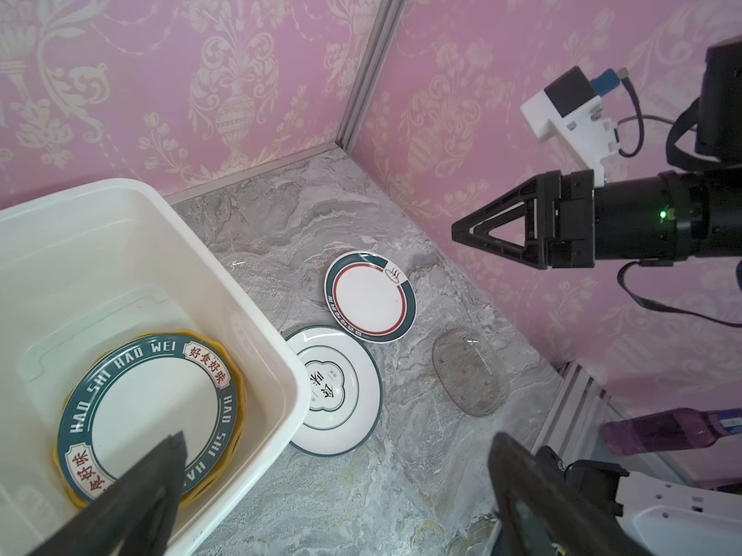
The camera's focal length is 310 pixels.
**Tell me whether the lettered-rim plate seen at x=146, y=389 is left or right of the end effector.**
The lettered-rim plate seen at x=146, y=389? left.

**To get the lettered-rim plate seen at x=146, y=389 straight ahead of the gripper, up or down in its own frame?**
Shift down.

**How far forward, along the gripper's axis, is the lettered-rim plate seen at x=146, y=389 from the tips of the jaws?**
Approx. 22.0 centimetres.

